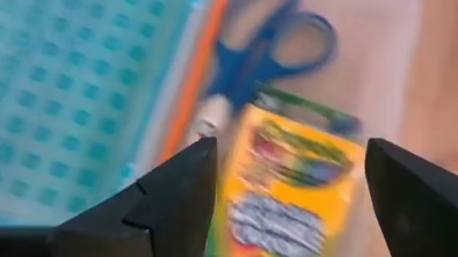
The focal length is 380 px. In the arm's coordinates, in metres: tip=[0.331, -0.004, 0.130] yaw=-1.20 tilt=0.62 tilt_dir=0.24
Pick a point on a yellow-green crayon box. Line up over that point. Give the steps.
Yellow-green crayon box: at (282, 200)
Going straight down, the gripper lands at: (259, 177)
Offset right in the image ≈ 0.012 m
Offset up in the image ≈ -0.012 m
Image right, in the arm's axes = (cos(yaw), sin(yaw)) = (cos(-1.20), sin(-1.20)) = (0.362, -0.932)
Image up, in the arm's axes = (-sin(yaw), cos(yaw)) = (0.932, 0.362)
Move = offset right × image right + offset up × image up = 0.012 × (0.362, -0.932) + (-0.012) × (0.932, 0.362) = (-0.007, -0.016) m
Goal = tip + move = (0.331, -0.004) + (-0.007, -0.016) = (0.324, -0.020) m
Length of the move = √((-0.007)² + (-0.016)²) = 0.017 m
Lined up before the move (within 0.02 m)? 0.017 < 0.02, so yes
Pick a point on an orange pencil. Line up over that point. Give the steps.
Orange pencil: at (193, 72)
Going straight down, the gripper lands at: (259, 177)
Offset right in the image ≈ -0.040 m
Offset up in the image ≈ 0.067 m
Image right, in the arm's axes = (cos(yaw), sin(yaw)) = (cos(-1.20), sin(-1.20)) = (0.362, -0.932)
Image up, in the arm's axes = (-sin(yaw), cos(yaw)) = (0.932, 0.362)
Move = offset right × image right + offset up × image up = -0.040 × (0.362, -0.932) + 0.067 × (0.932, 0.362) = (0.048, 0.062) m
Goal = tip + move = (0.331, -0.004) + (0.048, 0.062) = (0.379, 0.058) m
Length of the move = √(0.048² + 0.062²) = 0.078 m
Lined up before the move (within 0.02 m)? 0.078 ≥ 0.02, so no
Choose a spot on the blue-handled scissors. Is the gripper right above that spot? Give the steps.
Blue-handled scissors: at (271, 38)
Going straight down, the gripper lands at: (259, 177)
Offset right in the image ≈ 0.011 m
Offset up in the image ≈ 0.092 m
Image right, in the arm's axes = (cos(yaw), sin(yaw)) = (cos(-1.20), sin(-1.20)) = (0.362, -0.932)
Image up, in the arm's axes = (-sin(yaw), cos(yaw)) = (0.932, 0.362)
Move = offset right × image right + offset up × image up = 0.011 × (0.362, -0.932) + 0.092 × (0.932, 0.362) = (0.090, 0.023) m
Goal = tip + move = (0.331, -0.004) + (0.090, 0.023) = (0.421, 0.019) m
Length of the move = √(0.090² + 0.023²) = 0.093 m
Lined up (within 0.02 m)? 0.093 ≥ 0.02, so no
